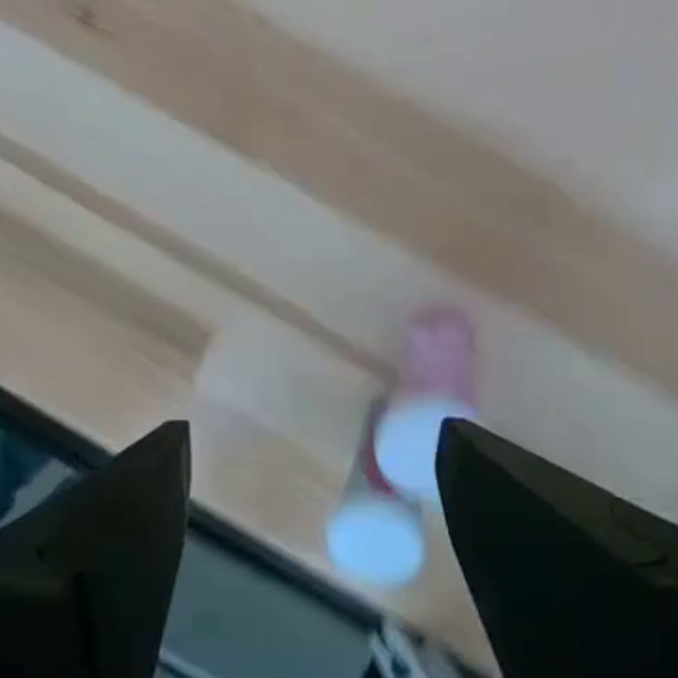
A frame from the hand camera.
In image space, the end effector points at the wide white cap seen at [375, 530] after moving down.
The distance between the lens and the wide white cap seen at [375, 530] is 6 inches.
